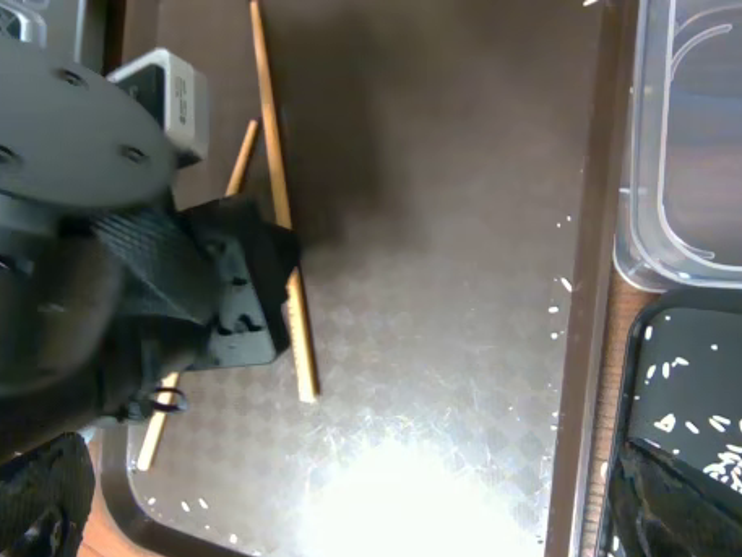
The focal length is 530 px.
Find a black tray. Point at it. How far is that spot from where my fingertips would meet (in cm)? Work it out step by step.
Where the fingertips would meet: at (343, 483), depth ~ 9.5 cm
Black tray: at (715, 327), depth ~ 22.7 cm
Forward = object depth - fingertip depth = 22.7 - 9.5 = 13.2 cm
Right of the fingertips ~ 16.1 cm
Down from the fingertips ~ -1.9 cm
Total distance = sqrt(forward**2 + right**2 + down**2) = sqrt(13.2**2 + 16.1**2 + (-1.9)**2) = 20.9 cm
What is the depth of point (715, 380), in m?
0.23
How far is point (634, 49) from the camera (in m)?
0.24
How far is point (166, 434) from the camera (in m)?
0.35
